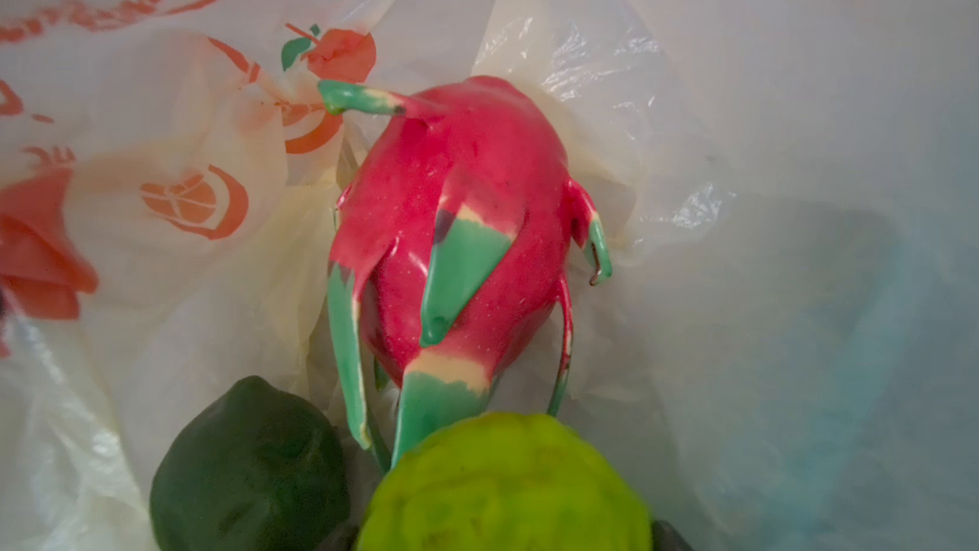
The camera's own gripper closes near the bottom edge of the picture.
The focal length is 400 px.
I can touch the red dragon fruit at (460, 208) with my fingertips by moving 1.1 cm to the left, 6.0 cm up and 5.7 cm forward.
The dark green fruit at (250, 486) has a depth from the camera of 14.4 cm.
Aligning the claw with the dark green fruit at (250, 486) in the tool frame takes 9.0 cm to the left and 2.9 cm down.
